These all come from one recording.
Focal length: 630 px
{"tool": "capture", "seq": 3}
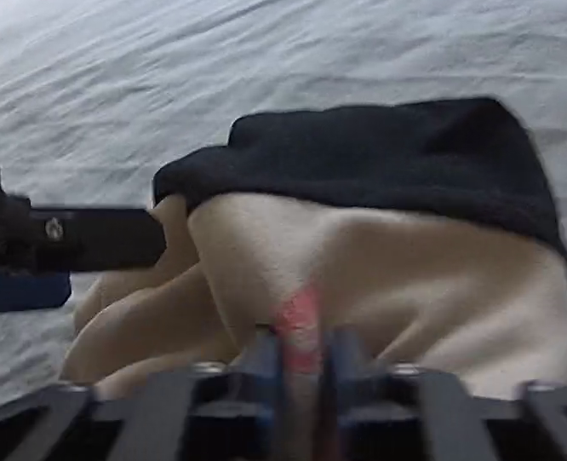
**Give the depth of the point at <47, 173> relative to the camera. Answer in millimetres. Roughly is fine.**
448

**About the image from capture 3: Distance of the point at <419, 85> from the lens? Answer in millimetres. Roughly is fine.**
396

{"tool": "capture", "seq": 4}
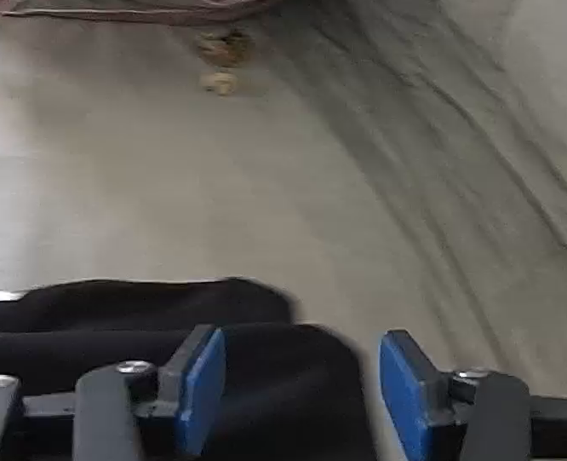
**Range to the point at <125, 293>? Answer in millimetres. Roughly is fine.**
270

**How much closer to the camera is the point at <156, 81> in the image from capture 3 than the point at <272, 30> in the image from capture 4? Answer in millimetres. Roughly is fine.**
237

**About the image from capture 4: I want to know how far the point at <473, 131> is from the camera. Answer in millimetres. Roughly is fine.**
517

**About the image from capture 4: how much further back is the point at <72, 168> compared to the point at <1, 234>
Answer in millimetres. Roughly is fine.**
73

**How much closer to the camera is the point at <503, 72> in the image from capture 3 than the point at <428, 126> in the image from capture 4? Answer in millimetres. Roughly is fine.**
183

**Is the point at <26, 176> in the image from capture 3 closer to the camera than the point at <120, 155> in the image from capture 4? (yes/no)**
Yes

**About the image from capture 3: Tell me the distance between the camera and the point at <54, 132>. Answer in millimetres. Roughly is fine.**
501

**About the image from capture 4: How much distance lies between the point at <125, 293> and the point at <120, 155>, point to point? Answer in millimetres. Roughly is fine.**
283

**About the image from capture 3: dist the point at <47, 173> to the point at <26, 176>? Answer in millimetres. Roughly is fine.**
22

